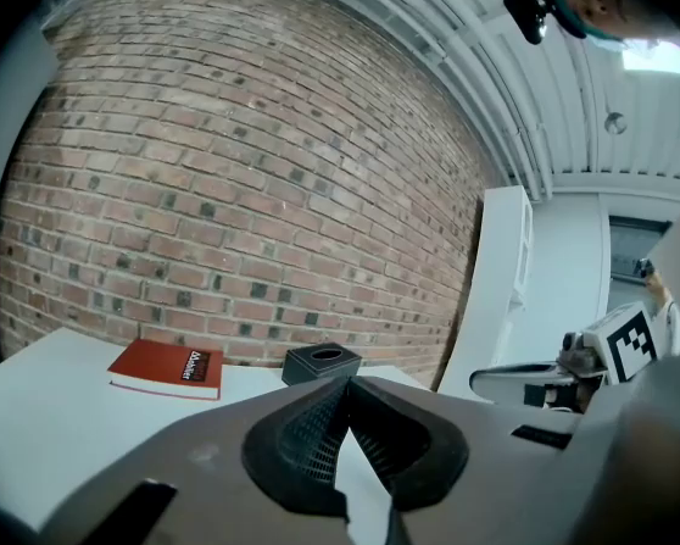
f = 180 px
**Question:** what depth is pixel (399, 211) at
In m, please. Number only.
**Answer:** 0.702

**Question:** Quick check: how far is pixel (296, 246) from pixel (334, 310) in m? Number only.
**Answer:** 0.240

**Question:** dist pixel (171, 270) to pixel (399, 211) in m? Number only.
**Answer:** 0.769

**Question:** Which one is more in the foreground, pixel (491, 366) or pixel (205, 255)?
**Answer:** pixel (205, 255)

